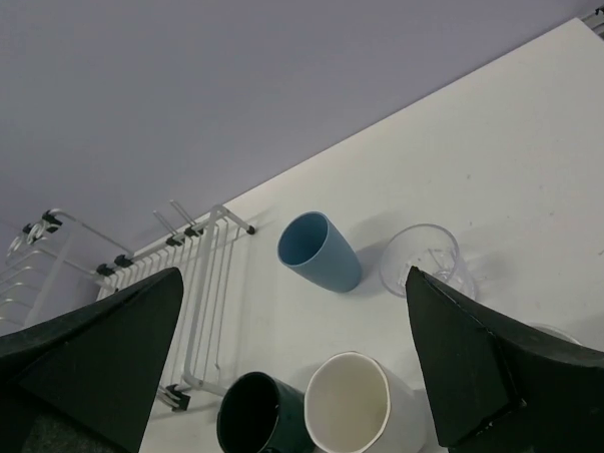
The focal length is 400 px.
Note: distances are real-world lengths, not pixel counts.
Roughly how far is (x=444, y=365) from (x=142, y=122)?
2.314 ft

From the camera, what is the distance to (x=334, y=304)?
1.748ft

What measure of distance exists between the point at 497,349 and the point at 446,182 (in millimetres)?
487

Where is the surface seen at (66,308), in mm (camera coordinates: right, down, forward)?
(-569, 197, 947)

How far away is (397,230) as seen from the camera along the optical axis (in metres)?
0.537

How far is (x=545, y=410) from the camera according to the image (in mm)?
61

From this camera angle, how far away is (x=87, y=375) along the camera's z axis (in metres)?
0.087

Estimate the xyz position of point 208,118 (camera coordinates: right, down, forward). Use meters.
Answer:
(-0.163, -0.188, 0.690)

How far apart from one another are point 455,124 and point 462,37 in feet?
0.433

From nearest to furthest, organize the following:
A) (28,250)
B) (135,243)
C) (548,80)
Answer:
(548,80), (28,250), (135,243)

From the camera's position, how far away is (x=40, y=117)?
68.6 cm

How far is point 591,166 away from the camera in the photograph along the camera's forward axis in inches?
16.72

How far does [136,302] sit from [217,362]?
533mm

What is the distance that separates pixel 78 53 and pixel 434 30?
1.757ft

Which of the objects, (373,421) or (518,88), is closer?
(373,421)

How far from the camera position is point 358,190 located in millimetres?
625

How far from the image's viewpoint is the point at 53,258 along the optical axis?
0.796 metres

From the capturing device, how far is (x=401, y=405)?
0.318 meters

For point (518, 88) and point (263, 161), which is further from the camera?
point (263, 161)

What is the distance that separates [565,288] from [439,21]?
40.7cm

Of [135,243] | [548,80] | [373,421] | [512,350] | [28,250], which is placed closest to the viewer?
[512,350]

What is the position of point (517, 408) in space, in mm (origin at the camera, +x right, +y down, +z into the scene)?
(39, 33, 69)
